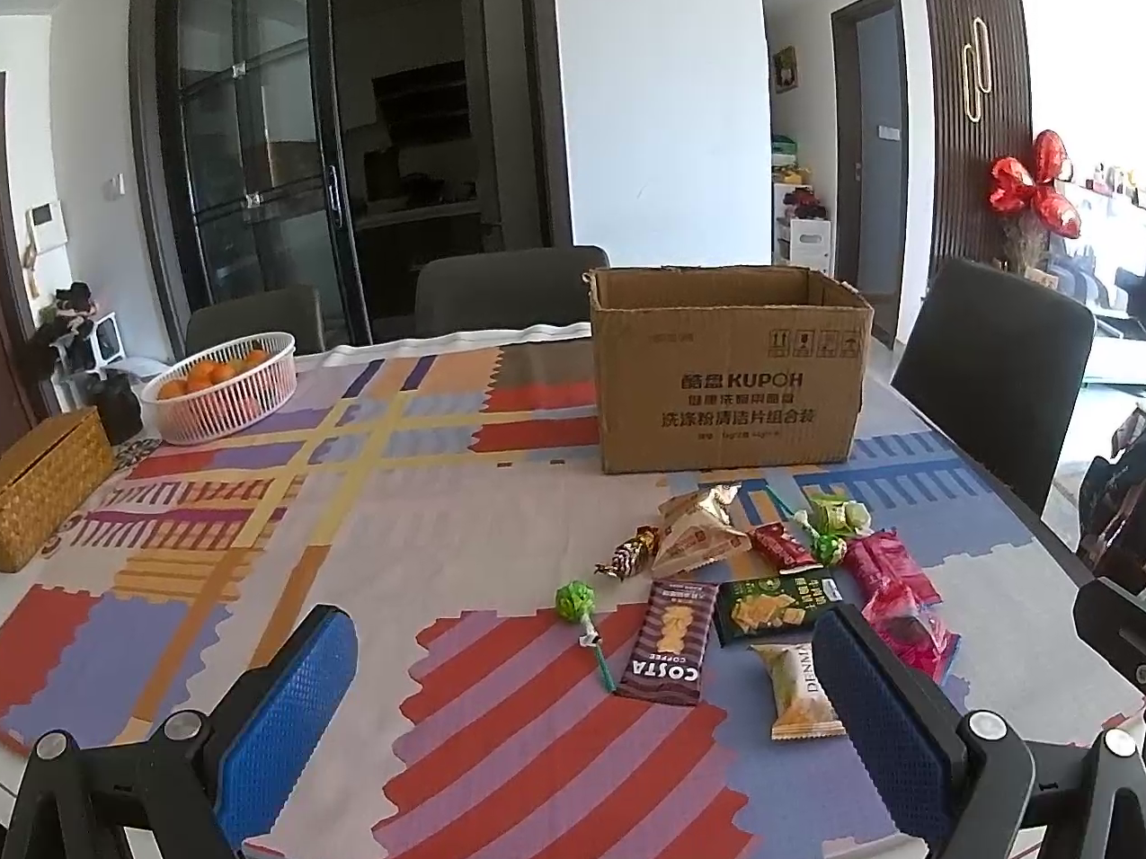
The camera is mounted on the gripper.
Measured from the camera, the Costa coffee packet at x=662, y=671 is 294 mm away.
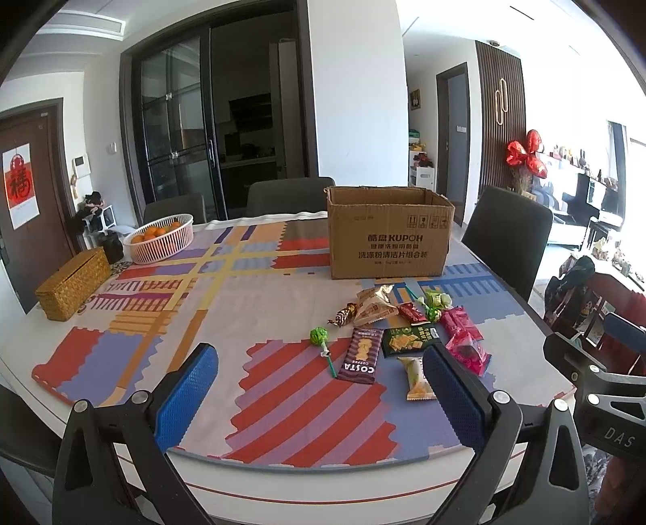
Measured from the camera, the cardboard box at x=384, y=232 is 423 mm away.
